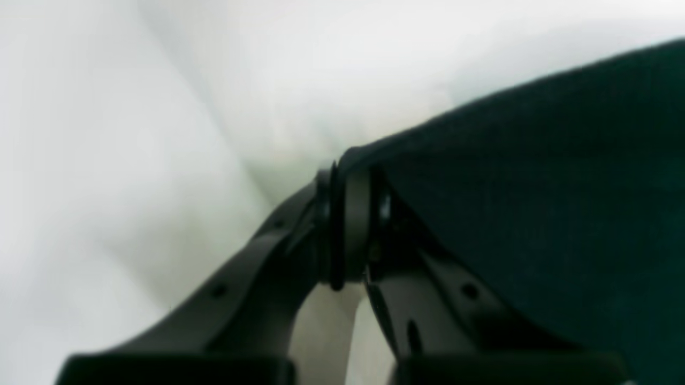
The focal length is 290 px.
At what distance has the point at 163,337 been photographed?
52 millimetres

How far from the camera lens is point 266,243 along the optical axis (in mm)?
77
